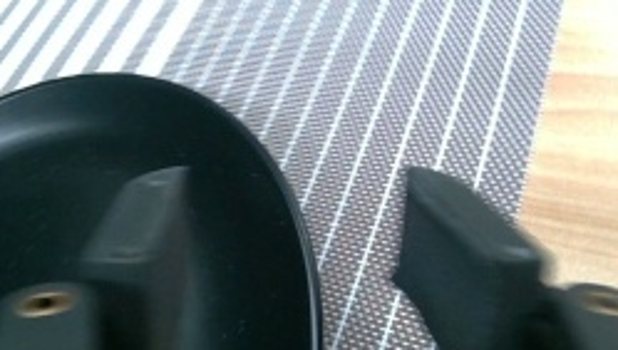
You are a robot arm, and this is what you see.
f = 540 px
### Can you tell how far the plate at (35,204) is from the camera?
The plate at (35,204) sits about 202 mm away.

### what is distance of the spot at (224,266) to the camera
Estimated at 166 mm.

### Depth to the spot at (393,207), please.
173 mm.

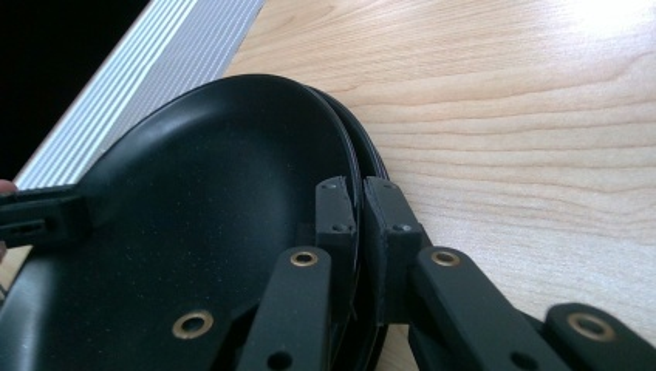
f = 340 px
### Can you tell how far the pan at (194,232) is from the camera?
The pan at (194,232) sits about 190 mm away.

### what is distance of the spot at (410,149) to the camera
Estimated at 170 mm.

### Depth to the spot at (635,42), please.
143 mm.

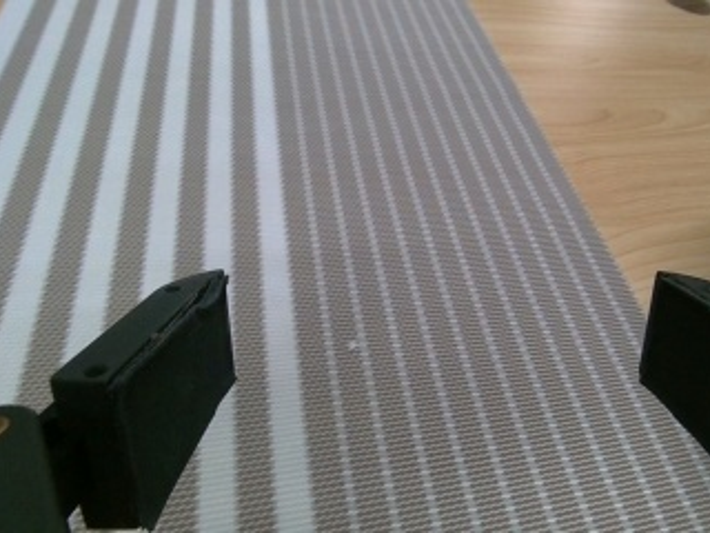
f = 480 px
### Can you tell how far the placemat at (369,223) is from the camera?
The placemat at (369,223) sits about 222 mm away.

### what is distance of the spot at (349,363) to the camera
Estimated at 181 mm.

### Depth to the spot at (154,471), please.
73 mm.

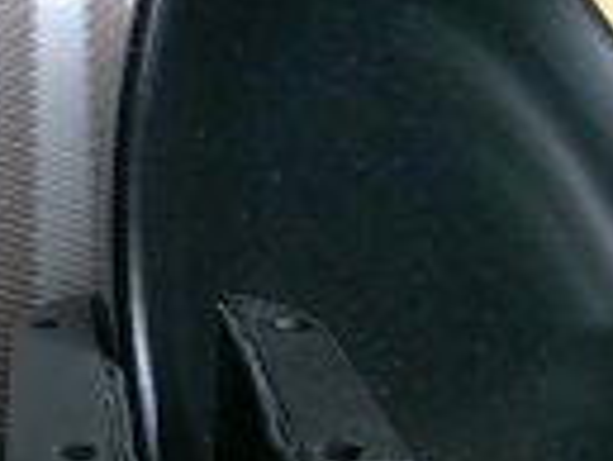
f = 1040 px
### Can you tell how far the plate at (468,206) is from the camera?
The plate at (468,206) sits about 226 mm away.

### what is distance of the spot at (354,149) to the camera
Estimated at 202 mm.

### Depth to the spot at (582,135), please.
252 mm.

